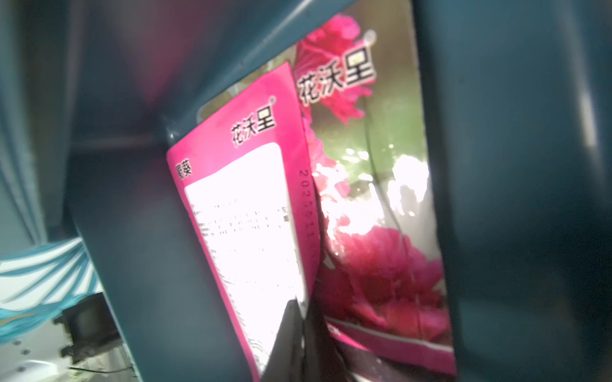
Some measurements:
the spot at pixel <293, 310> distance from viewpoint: 8 cm.
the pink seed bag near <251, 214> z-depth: 10 cm.
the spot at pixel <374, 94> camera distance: 6 cm.
